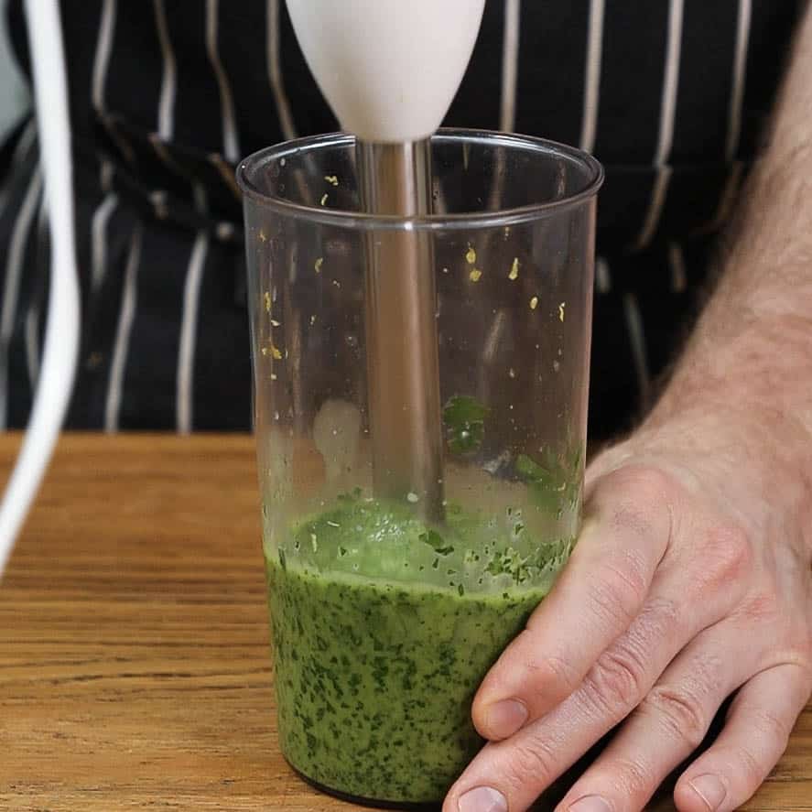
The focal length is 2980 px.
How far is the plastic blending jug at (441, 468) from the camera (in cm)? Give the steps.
Opposite edges: (352, 137), (395, 803)
Physical span ≈ 16.1 cm
Span in pixels = √((395 − 352)² + (803 − 137)²) = 667 px
Depth = focal length × physical span ÷ span in pixels = 2980 × 16.1 ÷ 667 = 71.9 cm
